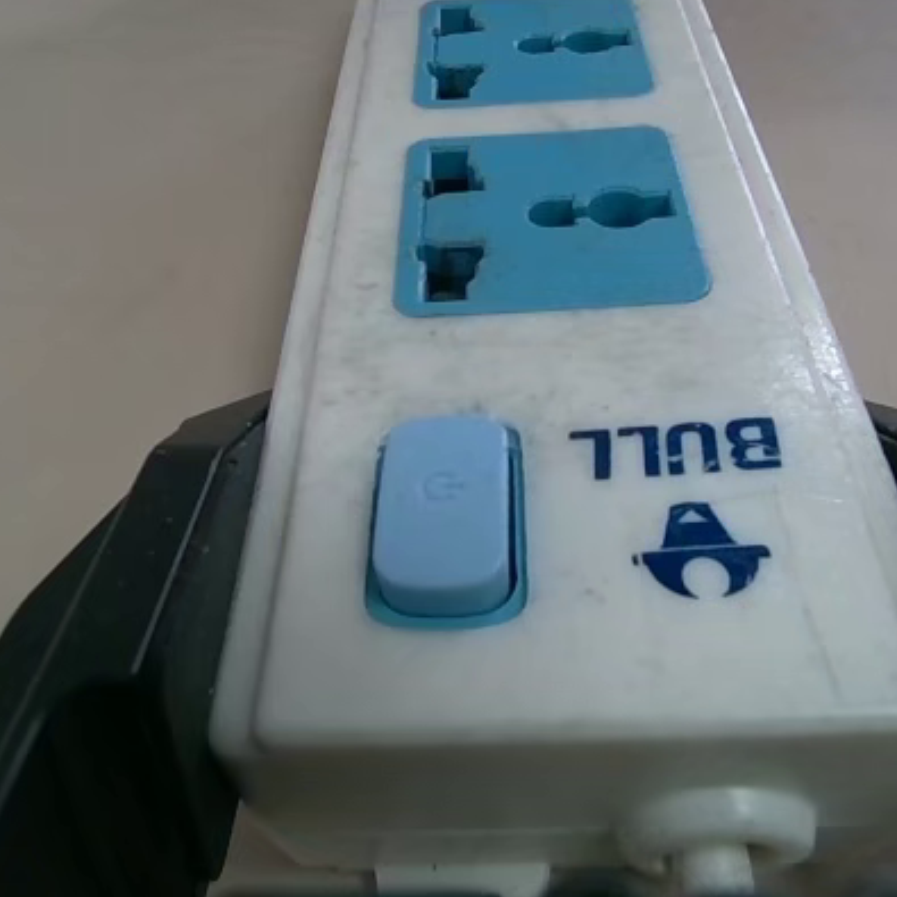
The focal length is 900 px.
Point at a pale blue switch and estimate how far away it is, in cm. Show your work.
Pixel: (443, 518)
Endpoints: (375, 516), (512, 516)
Apparent size = 512 - 375 = 137 px
Physical size ≈ 1.1 cm
Depth = focal length × physical size / apparent size = 900 × 1.1 / 137 = 7.2 cm
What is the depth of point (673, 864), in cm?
6.8
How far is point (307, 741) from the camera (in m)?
0.063
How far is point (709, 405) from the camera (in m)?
0.080
